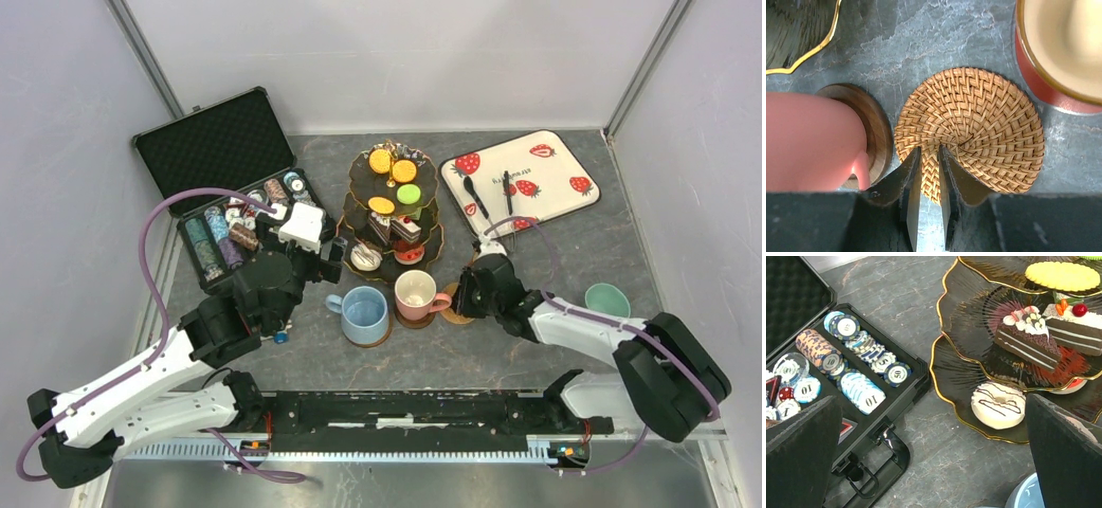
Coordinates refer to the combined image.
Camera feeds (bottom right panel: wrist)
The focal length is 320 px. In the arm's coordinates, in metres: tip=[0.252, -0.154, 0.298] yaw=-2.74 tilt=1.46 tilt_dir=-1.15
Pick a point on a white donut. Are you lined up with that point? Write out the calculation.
White donut: at (998, 404)
Spot straight below the gripper: (973, 504)
Error right in the image ~ 0.042 m
Error up in the image ~ 0.104 m
Image right, in the arm's axes = (cos(yaw), sin(yaw)) = (cos(-2.74), sin(-2.74)) = (-0.920, -0.391)
Image up, in the arm's axes = (-sin(yaw), cos(yaw)) = (0.391, -0.920)
Move = error right * image right + error up * image up = 0.042 * (-0.920, -0.391) + 0.104 * (0.391, -0.920) = (0.002, -0.112) m
Target = tip + move = (0.252, -0.154) + (0.002, -0.112) = (0.254, -0.266) m
Length of the move = sqrt(0.002**2 + (-0.112)**2) = 0.112 m
Lined up (within 0.02 m)? 0.112 >= 0.02, so no
